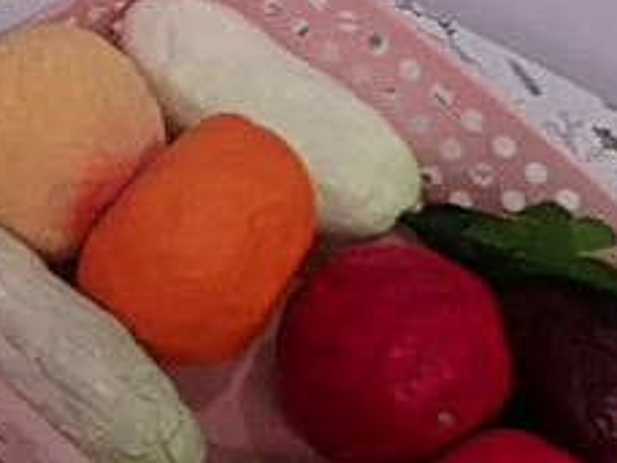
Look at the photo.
**Trimming the image from the bottom edge upward, which of the yellow-orange fruit seen at x=50, y=120 or the orange seen at x=198, y=245 stays visible longer?**
the yellow-orange fruit

**If this image had been mistakenly mirrored left-to-right, on which side of the yellow-orange fruit seen at x=50, y=120 would the orange seen at x=198, y=245 appear, right or left?**
left

**Is less or more of the orange seen at x=198, y=245 found on the photo's right half than on its left half?**
less

